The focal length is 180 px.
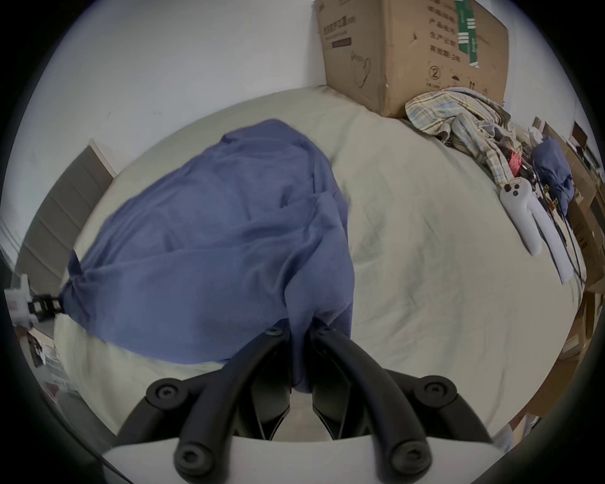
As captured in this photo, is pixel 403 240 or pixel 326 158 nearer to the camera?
pixel 403 240

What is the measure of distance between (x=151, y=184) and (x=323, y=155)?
17.01 inches

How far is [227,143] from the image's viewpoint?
282 mm

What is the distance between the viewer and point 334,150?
250 mm

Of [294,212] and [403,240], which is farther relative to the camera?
[294,212]

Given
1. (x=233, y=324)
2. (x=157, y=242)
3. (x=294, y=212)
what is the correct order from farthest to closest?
1. (x=157, y=242)
2. (x=294, y=212)
3. (x=233, y=324)

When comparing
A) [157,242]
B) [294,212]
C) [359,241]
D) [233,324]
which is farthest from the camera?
[157,242]

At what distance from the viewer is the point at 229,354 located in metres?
0.122

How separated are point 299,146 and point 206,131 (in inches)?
17.44

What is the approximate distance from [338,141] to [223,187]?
0.647 ft

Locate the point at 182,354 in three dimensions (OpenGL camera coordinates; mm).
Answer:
(-114, -106, -123)

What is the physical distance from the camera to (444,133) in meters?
0.221

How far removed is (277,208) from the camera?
0.638 feet

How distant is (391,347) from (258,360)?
0.099 meters

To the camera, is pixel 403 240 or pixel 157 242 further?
pixel 157 242

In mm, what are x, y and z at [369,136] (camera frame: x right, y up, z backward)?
(118, 189, -269)

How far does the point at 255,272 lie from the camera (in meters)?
0.155

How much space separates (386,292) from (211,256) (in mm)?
172

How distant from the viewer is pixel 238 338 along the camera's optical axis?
12.9cm

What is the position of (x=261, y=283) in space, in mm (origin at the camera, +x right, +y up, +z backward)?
(-36, -35, -149)

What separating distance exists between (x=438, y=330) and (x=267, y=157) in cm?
29.5

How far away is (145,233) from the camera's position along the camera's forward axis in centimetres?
21.4

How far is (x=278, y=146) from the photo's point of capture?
0.857ft
